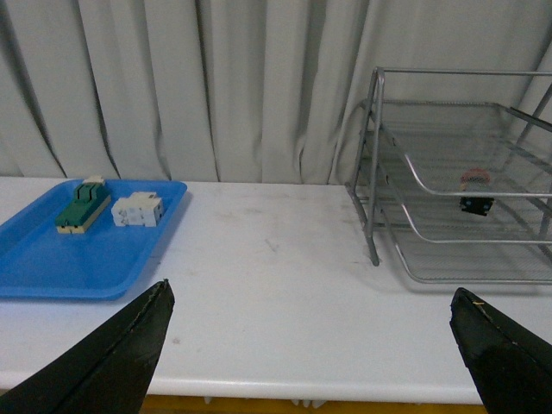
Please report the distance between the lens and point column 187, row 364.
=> 0.369m
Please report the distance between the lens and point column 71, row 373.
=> 0.064m
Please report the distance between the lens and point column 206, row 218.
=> 0.632m
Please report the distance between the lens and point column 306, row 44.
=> 0.597m
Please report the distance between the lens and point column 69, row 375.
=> 0.064m
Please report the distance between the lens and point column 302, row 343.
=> 0.396m
